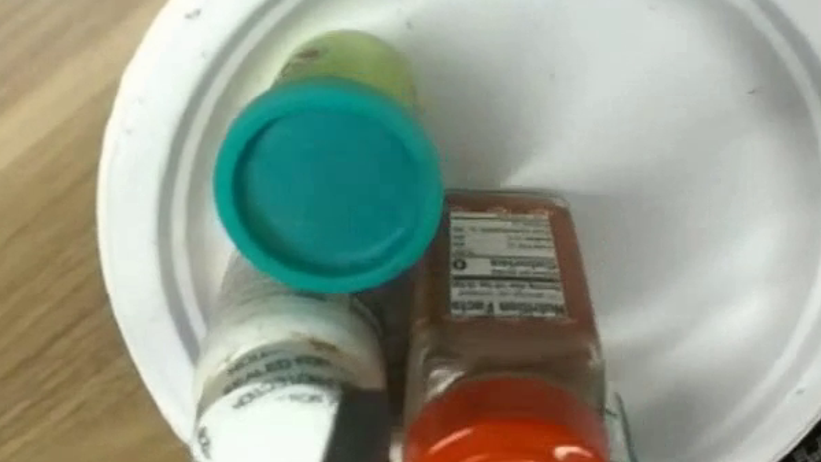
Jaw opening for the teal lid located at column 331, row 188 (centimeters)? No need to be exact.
5 centimeters
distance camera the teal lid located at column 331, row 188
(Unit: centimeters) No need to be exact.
22 centimeters
